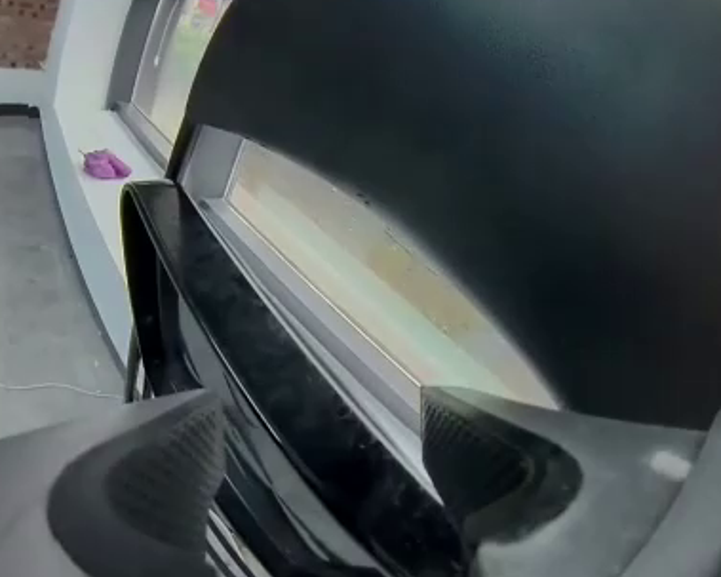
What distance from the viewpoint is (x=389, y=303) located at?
2.078 ft

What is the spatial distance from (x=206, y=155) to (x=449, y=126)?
0.702 metres

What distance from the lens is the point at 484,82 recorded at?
10.3 cm

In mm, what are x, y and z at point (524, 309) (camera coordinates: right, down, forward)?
(73, 11, 124)

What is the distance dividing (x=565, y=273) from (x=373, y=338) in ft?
1.805

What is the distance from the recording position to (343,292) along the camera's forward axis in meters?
0.675

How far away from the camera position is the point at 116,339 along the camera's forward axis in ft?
1.836

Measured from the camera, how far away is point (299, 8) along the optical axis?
12.9cm

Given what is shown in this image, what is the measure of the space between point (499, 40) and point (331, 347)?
0.578 meters

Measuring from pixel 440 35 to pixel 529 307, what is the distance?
0.430 ft

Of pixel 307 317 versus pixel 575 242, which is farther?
pixel 307 317

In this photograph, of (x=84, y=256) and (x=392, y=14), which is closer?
(x=392, y=14)

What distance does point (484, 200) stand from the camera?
0.120 meters

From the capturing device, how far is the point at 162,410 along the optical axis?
64 mm

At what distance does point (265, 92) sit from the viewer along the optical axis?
16.2 cm

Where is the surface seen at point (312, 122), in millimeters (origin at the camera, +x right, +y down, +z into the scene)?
(-27, -100, 154)

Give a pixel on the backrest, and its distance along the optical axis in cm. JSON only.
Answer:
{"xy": [531, 120], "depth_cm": 9.9}

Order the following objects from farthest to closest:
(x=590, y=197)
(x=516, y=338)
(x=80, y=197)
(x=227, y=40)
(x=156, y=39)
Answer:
1. (x=156, y=39)
2. (x=80, y=197)
3. (x=227, y=40)
4. (x=516, y=338)
5. (x=590, y=197)
